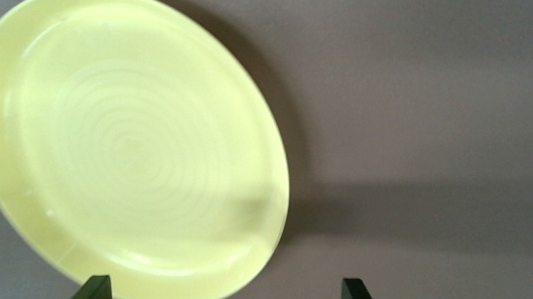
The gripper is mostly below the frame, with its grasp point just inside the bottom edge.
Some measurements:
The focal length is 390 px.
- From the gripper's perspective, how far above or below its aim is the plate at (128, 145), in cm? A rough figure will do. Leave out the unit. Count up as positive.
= +5
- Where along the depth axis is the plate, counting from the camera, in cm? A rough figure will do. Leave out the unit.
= 21
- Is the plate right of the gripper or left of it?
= left
